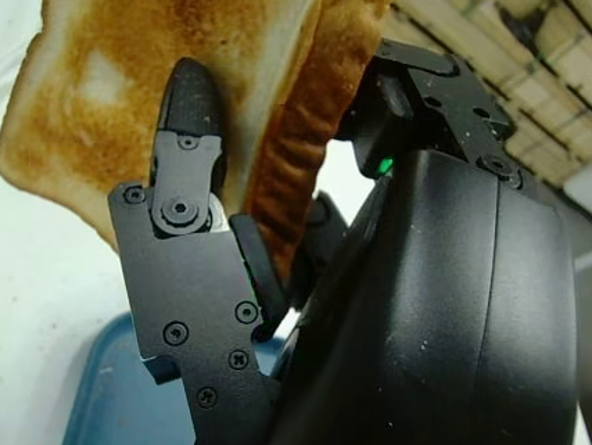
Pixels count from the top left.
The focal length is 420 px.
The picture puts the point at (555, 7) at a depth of 230.1 centimetres.
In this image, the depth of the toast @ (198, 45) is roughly 10.7 centimetres.
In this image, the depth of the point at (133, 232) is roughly 7.7 centimetres.
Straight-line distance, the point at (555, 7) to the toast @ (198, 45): 281.9 centimetres.
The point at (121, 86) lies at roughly 11.3 centimetres from the camera.
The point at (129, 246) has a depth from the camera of 7.5 centimetres.
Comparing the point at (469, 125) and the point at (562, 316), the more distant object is the point at (469, 125).
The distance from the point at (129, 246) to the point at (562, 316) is 7.2 centimetres.
